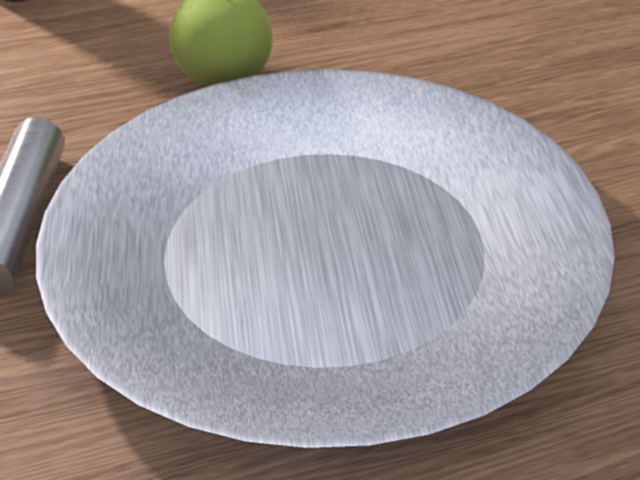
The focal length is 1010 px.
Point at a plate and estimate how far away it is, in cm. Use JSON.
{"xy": [324, 258], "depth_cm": 48.2}
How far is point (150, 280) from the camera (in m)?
0.469
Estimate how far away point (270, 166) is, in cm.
53.8
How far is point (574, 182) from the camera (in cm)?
49.6
